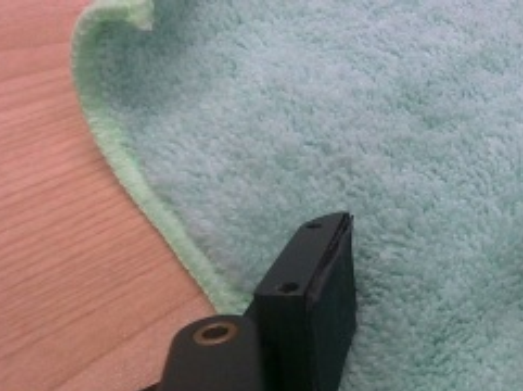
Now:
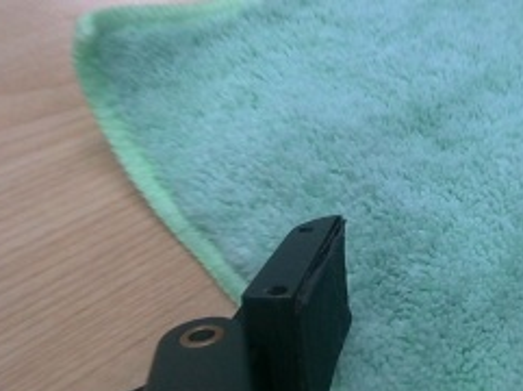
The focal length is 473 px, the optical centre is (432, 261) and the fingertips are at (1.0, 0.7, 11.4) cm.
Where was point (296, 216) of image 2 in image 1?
[264, 188]
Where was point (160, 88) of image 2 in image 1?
[143, 47]
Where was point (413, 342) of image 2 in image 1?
[379, 329]
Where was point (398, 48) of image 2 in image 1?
[391, 22]
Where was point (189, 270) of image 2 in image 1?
[157, 252]
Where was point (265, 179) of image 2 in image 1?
[236, 150]
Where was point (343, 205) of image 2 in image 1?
[316, 179]
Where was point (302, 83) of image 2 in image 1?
[285, 53]
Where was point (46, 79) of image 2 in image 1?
[24, 39]
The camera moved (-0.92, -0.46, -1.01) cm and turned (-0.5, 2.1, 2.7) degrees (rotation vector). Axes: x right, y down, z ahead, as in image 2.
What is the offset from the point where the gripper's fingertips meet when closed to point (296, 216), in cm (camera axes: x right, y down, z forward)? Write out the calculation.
In image 1: (264, 188)
Lens distortion: small
Without the rotation = (264, 188) rotated by (0.5, -2.1, -2.7) degrees = (241, 191)
Disparity in x = 241 - 296 = -55 px
Pixels from centre = 241 - 432 = -191 px
Depth = (focal length · move right - pixels from centre · move ahead) / disparity = (473 · (-0.92) - (-191) · (-1.01)) / (-55) = (-435.16 - 192.91) / (-55) = -628.07 / (-55) = 11.4 cm
Right of the camera = (x - centre x) · depth / focal length = (296 - 432) · 11.4 / 473 = -3.3 cm
Down from the camera = (y - centre y) · depth / focal length = (216 - 261) · 11.4 / 473 = -1.1 cm
From the fingertips = (right, down, depth) - fingertips = (-3.3, -1.1, 11.4) - (1.0, 0.7, 11.4) = (-4.3, -1.8, 0.0) cm
Between the fingers? maybe
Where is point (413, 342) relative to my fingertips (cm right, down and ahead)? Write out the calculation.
In image 1: (379, 329)
Lens distortion: small
Without the rotation = (379, 329) rotated by (0.5, -2.1, -2.7) degrees = (365, 328)
Disparity in x = 365 - 413 = -48 px
Pixels from centre = 365 - 432 = -67 px
Depth = (focal length · move right - pixels from centre · move ahead) / disparity = (473 · (-0.92) - (-67) · (-1.01)) / (-48) = (-435.16 - 67.67) / (-48) = -502.83 / (-48) = 10.5 cm
Right of the camera = (x - centre x) · depth / focal length = (413 - 432) · 10.5 / 473 = -0.4 cm
Down from the camera = (y - centre y) · depth / focal length = (342 - 261) · 10.5 / 473 = 1.8 cm
From the fingertips = (right, down, depth) - fingertips = (-0.4, 1.8, 10.5) - (1.0, 0.7, 11.4) = (-1.4, 1.1, -0.9) cm
Between the fingers? yes
